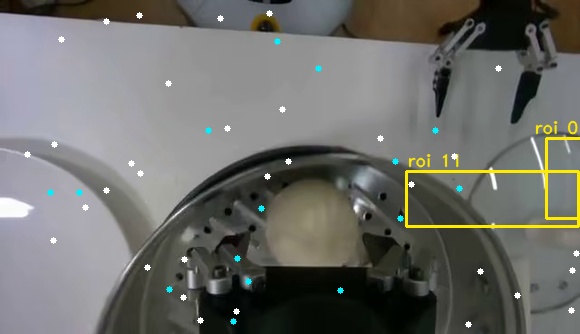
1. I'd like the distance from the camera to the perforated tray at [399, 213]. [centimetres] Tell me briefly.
Roughly 27.3 cm from the viewpoint.
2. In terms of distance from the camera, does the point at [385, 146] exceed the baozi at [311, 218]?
Yes.
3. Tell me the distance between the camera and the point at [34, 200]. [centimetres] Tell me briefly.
I'd estimate 34.2 cm.
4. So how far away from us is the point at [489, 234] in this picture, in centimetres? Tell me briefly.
Maybe 20.6 cm.
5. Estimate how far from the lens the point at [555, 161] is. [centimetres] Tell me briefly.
The camera is 45.7 cm from the point at [555, 161].
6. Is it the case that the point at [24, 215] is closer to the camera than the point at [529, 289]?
Yes.
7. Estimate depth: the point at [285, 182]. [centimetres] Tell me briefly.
Approximately 25.3 cm.
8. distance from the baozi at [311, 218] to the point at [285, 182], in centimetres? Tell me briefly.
Looks like 4.9 cm.
